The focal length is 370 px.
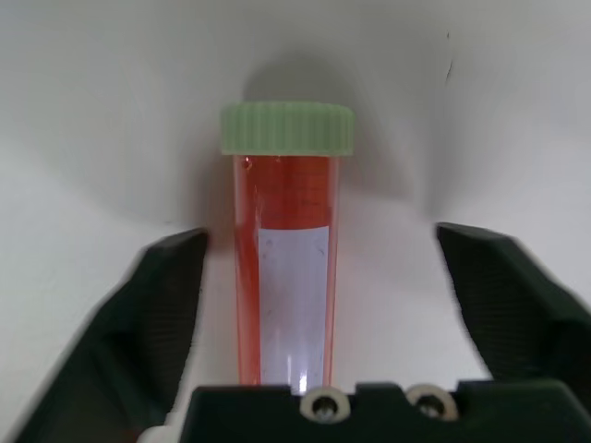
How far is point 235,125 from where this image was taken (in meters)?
0.084

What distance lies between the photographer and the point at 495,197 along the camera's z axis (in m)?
0.119

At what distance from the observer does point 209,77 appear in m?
0.101

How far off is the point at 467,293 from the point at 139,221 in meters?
0.091

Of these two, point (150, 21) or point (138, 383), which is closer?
point (138, 383)

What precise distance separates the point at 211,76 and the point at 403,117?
0.186 ft

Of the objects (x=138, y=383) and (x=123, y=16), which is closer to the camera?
(x=138, y=383)

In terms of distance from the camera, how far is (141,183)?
105 mm

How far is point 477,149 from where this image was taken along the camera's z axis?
0.376ft

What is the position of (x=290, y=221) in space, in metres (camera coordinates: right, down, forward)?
(0.000, 0.000, 0.088)

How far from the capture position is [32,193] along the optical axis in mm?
105

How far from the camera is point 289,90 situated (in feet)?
0.340

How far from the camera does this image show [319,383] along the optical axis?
0.102 m

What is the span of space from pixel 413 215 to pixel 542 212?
47 mm

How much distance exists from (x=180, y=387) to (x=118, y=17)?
95 mm

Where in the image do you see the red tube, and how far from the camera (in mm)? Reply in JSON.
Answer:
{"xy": [283, 267], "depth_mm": 90}

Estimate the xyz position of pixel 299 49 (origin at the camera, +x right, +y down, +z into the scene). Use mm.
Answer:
(2, -48, 102)
